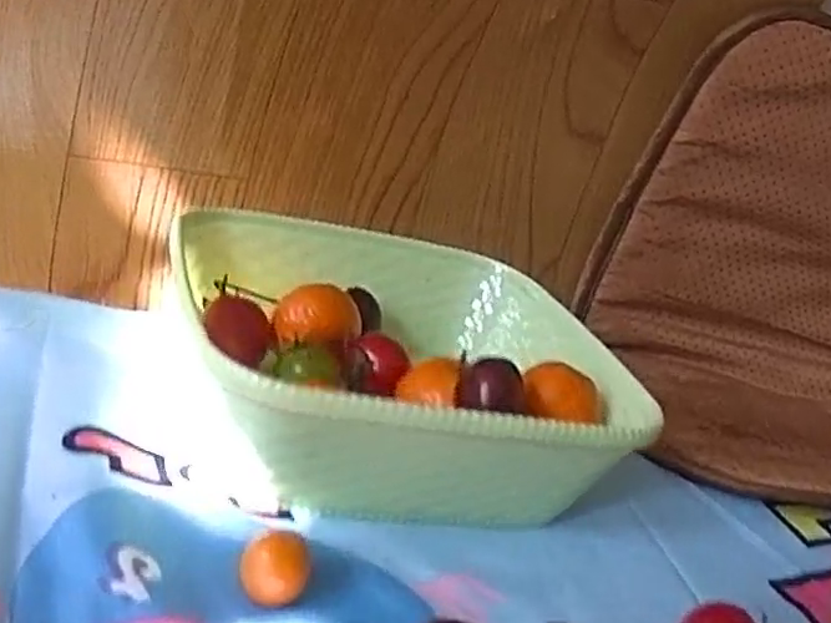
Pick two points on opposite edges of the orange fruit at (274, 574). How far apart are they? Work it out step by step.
Actual span ~ 2.2 cm
Edges: (274, 530), (274, 607)
Span in the image = 607 - 530 = 77 px
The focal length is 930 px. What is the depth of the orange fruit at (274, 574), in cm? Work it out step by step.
Distance from the camera = focal length * actual span / span in the image = 930 * 2.2 / 77 = 26.6 cm
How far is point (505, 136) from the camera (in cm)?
46.2
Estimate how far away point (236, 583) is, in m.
0.264
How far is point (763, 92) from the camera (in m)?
0.463
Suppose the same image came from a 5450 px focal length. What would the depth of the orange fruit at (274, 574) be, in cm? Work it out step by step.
Distance from the camera = focal length * actual span / span in the image = 5450 * 2.2 / 77 = 155.7 cm
